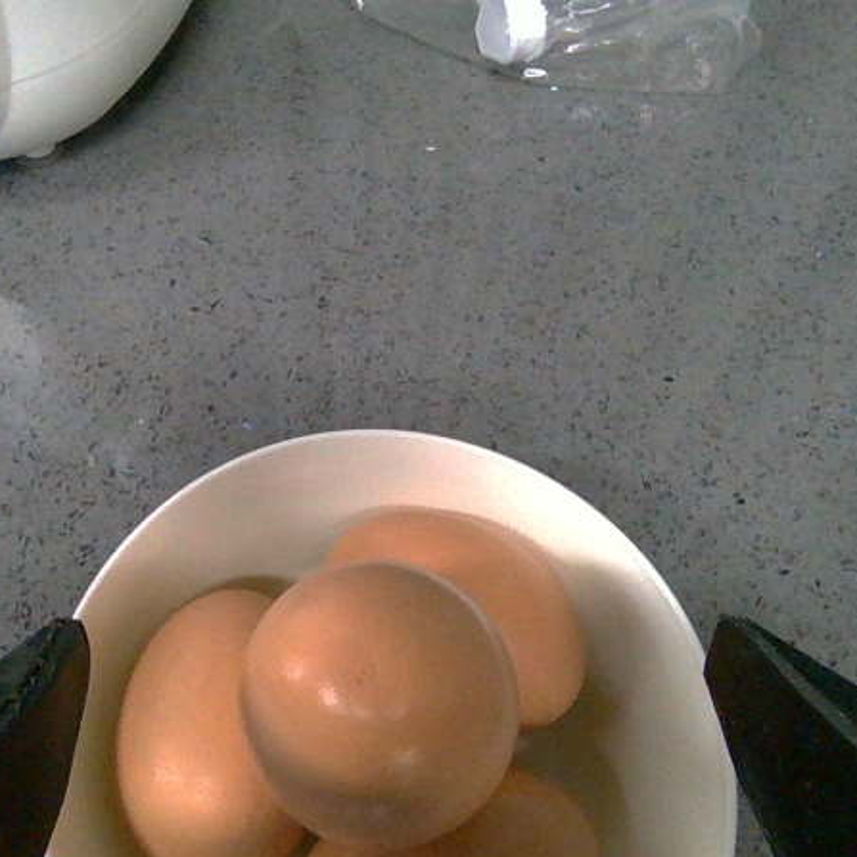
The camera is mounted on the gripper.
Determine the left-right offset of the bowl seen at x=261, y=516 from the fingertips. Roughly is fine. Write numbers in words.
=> left by two centimetres
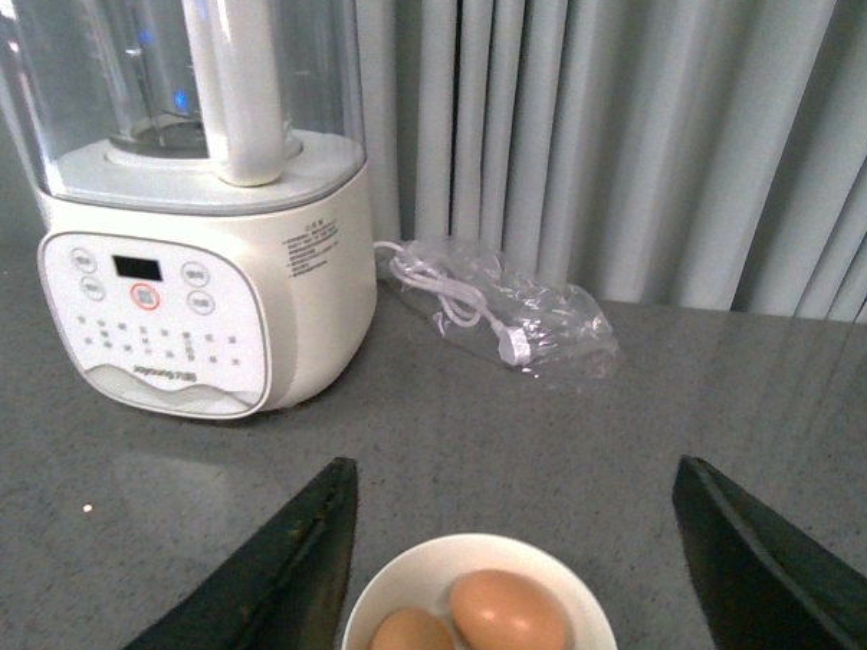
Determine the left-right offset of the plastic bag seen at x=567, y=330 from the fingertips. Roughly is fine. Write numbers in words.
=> right by eight centimetres
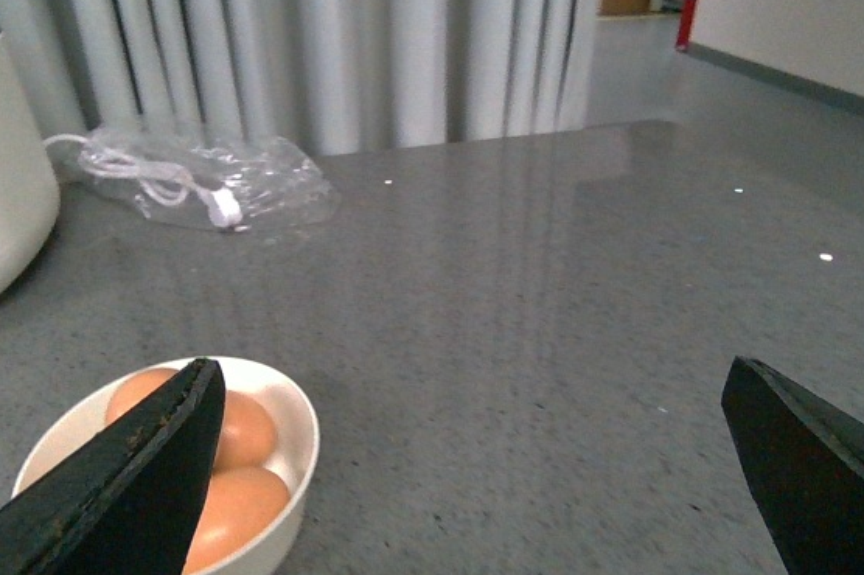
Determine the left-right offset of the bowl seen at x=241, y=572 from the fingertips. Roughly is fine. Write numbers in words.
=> left by seven centimetres
